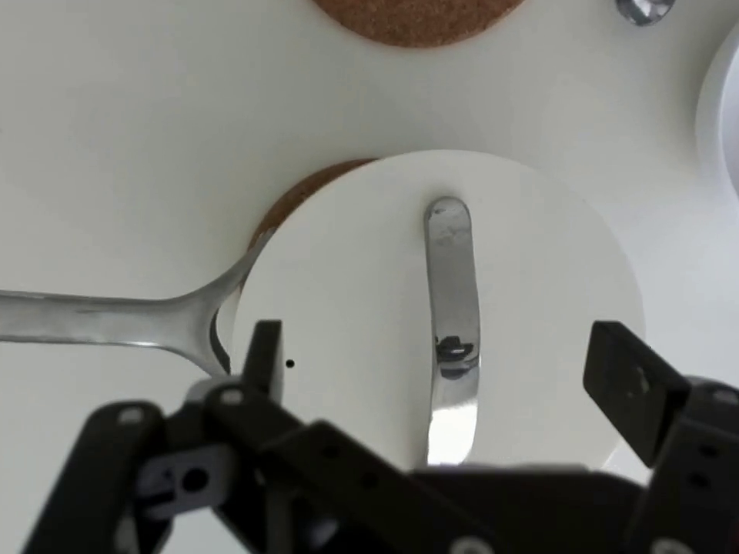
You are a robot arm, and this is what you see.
lens-to-pixel [93, 478] distance:
9 centimetres.
pixel [202, 465] distance from viewpoint:
11 centimetres.
Distance (pixel [658, 386], pixel [16, 96]):
39 centimetres.
farther object (pixel [374, 38] | pixel [548, 322]):
Pixel [374, 38].
